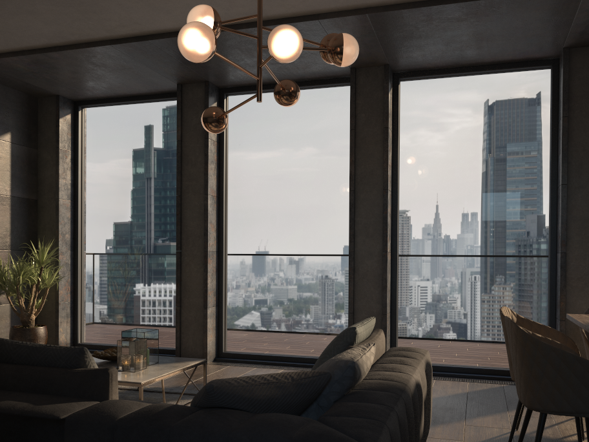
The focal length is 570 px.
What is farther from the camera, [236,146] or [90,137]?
[90,137]

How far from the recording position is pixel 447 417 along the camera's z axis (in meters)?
4.00

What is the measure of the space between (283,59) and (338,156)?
9.84 feet

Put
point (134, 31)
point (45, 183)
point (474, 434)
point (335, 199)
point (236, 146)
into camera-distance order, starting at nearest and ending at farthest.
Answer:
1. point (474, 434)
2. point (134, 31)
3. point (335, 199)
4. point (236, 146)
5. point (45, 183)

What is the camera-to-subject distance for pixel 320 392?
7.14 ft

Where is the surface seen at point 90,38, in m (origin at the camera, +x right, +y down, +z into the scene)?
(-1.80, -1.60, 5.18)

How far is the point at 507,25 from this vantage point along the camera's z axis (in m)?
4.67

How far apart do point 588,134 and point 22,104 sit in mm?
5943

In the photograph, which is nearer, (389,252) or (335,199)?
(389,252)

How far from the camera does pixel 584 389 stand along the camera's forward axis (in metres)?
2.62

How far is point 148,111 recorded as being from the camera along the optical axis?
6.74 m

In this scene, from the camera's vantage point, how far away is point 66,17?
474 centimetres

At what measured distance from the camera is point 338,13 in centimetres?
456

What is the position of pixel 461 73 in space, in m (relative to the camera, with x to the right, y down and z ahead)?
(1.62, -1.43, 5.64)

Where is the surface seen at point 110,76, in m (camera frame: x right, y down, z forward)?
(-1.91, -1.49, 6.08)

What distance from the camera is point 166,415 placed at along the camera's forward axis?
192 centimetres

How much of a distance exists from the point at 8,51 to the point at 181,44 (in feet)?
11.6

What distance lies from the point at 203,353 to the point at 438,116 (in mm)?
3429

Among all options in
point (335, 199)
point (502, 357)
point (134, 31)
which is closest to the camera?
point (134, 31)

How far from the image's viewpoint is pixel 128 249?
22.0 ft

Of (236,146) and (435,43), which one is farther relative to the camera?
(236,146)

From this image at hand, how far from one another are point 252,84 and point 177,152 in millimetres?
1094

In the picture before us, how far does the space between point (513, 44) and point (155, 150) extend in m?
3.92
